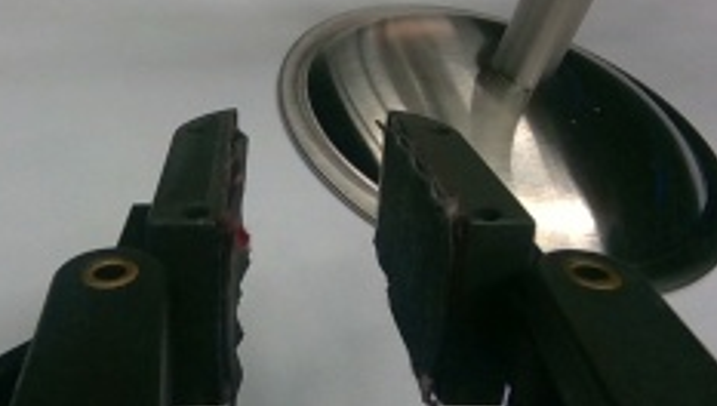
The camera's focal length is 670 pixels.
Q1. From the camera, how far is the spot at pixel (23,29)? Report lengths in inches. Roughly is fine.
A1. Around 8 inches.

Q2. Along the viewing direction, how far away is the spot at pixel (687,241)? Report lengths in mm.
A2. Around 208 millimeters.

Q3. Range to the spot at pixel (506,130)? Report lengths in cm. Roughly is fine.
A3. Around 22 centimeters.

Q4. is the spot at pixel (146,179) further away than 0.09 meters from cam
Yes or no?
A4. Yes.

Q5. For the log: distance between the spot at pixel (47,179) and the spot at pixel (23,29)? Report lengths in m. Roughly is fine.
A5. Around 0.08 meters.

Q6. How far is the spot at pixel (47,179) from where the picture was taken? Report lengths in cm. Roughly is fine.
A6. Around 17 centimeters.

